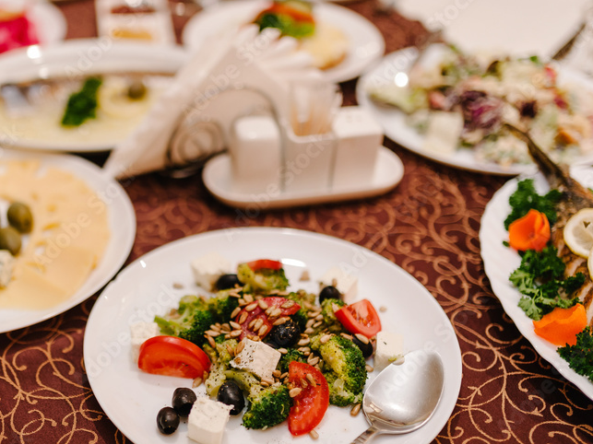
**Question:** How far is the white dinner plate seen at x=274, y=443 from where the picture was taken? Round it.
**Answer:** About 54 cm

**Question:** Could a parallel gripper set to 5 cm close around the cherry tomato slice seen at x=307, y=398? (yes/no)
**Answer:** Yes

**Question:** Which spans more at its longest, the folded white napkin seen at x=213, y=100 or the cherry tomato slice seen at x=307, y=398?
**Answer:** The folded white napkin

**Question:** Compute the depth of the folded white napkin seen at x=213, y=100 in camera coordinates. Round it.
**Answer:** About 75 cm

**Question:** Depth estimate for the cherry tomato slice seen at x=307, y=398, please. Round it.
**Answer:** About 55 cm

